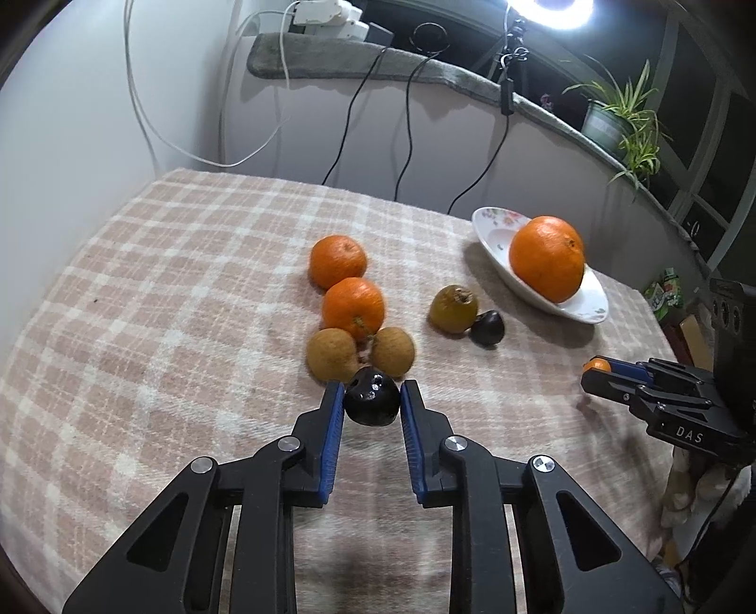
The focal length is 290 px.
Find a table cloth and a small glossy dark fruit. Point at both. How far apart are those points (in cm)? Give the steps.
Table cloth: at (165, 283), depth ≈ 16.4 cm
Small glossy dark fruit: at (371, 399), depth ≈ 10.8 cm
Gap in the image plane ≈ 15.3 cm
Depth gap = 16.4 − 10.8 = 5.6 cm
Straight-line distance = √(gap in the image plane² + depth gap²) = √(15.3² + 5.6²) = 16.3 cm
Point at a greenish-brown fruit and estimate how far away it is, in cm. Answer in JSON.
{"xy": [453, 309], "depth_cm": 18.4}
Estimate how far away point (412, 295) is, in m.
0.214
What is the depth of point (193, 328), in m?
0.147
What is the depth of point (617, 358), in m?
0.231
